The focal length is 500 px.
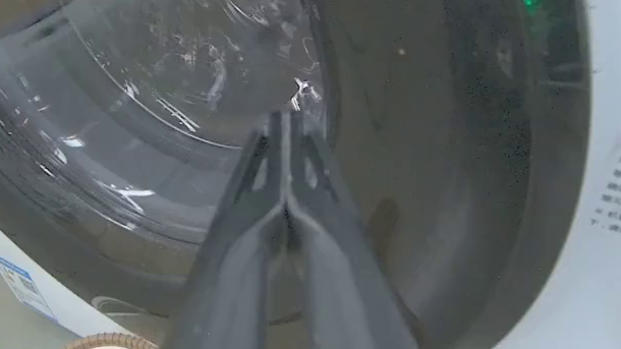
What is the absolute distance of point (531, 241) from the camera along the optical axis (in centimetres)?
20.5

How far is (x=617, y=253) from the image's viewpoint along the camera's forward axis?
0.241 m

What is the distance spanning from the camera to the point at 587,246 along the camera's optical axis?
0.803 ft

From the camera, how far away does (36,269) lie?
568mm

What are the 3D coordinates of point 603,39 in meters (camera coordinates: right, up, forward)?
(0.106, 0.049, 0.180)

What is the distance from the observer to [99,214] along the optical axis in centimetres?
39.3

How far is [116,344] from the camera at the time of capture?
20.33 inches

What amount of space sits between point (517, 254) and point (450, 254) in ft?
0.089

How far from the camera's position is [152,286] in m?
0.385

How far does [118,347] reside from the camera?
0.519 metres

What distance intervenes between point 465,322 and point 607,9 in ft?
0.488

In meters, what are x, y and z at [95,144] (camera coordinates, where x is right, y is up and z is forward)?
(-0.176, 0.024, 0.398)

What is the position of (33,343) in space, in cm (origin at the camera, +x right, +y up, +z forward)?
(-37.1, -22.6, 67.5)

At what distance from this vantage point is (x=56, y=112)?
0.393 m
